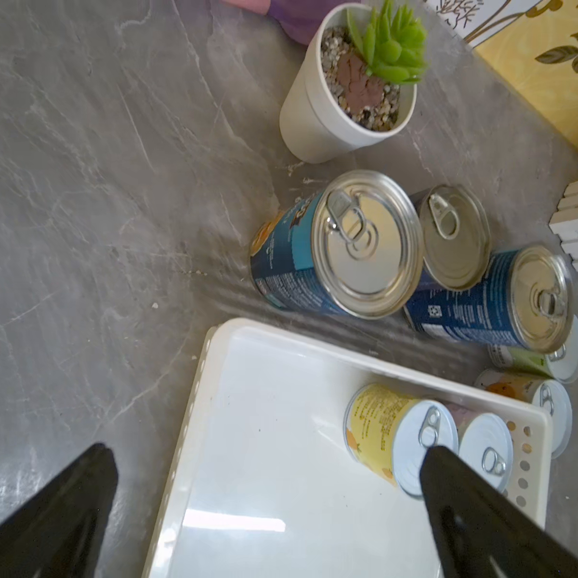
Input: Sideways adjustment for the white pot located at (320, 131)? Roughly is fine. Answer in a sentence.
Output: The horizontal offset in the image from the tool tip to the white pot located at (320, 131) is 5 cm right.
Input: how far do I still have to push forward to be even with the white pot located at (320, 131)
Roughly is fine. Answer in a sentence.
Output: The axial distance from the jaws to the white pot located at (320, 131) is 21 cm.
Input: What's the distance from my viewpoint to the dark-labelled can located at (516, 308)? Roughly is fine. Answer in a sentence.
Output: Looking through the camera, the dark-labelled can located at (516, 308) is about 25 cm away.
Input: Right or left: which way to slide the gripper toward the dark-labelled can located at (516, 308)? Answer in a sentence.
Output: With respect to the fingers, the dark-labelled can located at (516, 308) is located on the right.
